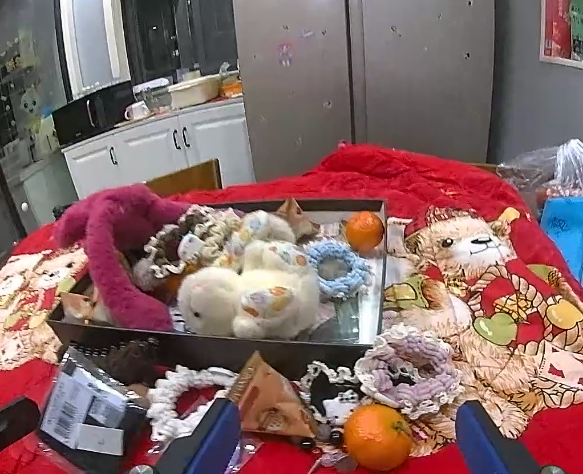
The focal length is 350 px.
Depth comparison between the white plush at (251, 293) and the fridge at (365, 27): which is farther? the fridge
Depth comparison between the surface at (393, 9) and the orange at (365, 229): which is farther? the surface at (393, 9)
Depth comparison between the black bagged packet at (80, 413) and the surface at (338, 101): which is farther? the surface at (338, 101)
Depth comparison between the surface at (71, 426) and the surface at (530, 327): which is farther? the surface at (530, 327)
